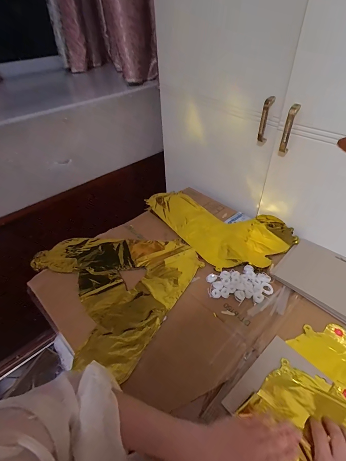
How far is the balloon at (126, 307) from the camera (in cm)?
59.7
